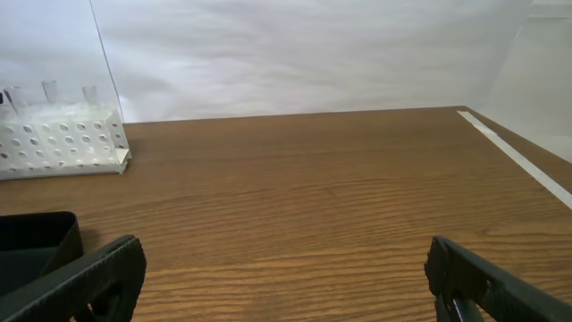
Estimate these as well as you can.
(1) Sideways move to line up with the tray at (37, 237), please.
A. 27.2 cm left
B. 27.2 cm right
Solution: A
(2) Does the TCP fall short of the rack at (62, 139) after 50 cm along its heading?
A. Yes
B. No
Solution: B
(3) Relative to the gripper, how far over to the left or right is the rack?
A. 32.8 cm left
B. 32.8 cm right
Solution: A
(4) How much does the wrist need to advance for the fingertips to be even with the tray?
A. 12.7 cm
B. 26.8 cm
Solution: A
